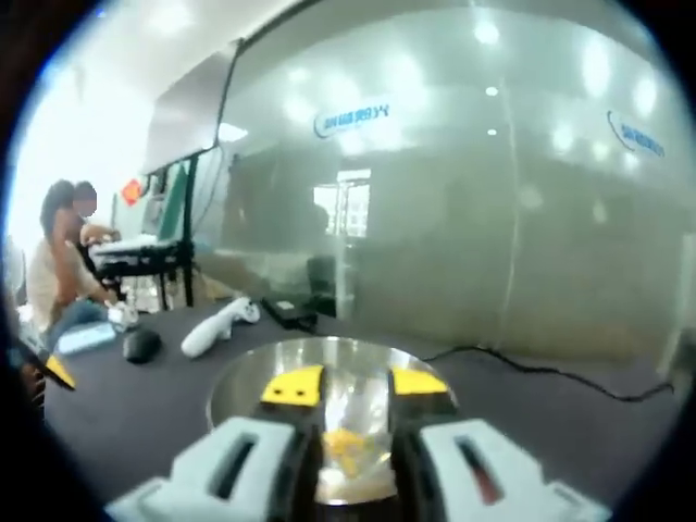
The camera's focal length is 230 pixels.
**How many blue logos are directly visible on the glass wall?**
There are two blue logos on the glass wall.

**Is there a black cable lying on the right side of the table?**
Yes, a black cable lies on the right side of the table.

**Does the camera see the spot at pixel [297, 176] from a shorter distance than the spot at pixel [248, 188]?**
yes

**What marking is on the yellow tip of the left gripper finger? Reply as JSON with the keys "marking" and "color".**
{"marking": "small dots", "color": "black"}

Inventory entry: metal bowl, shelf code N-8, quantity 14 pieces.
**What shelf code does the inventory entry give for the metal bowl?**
The shelf code for the metal bowl is N-8.

**Is the black box at [287, 314] at a shallower depth than the spot at [219, 325]?**
no

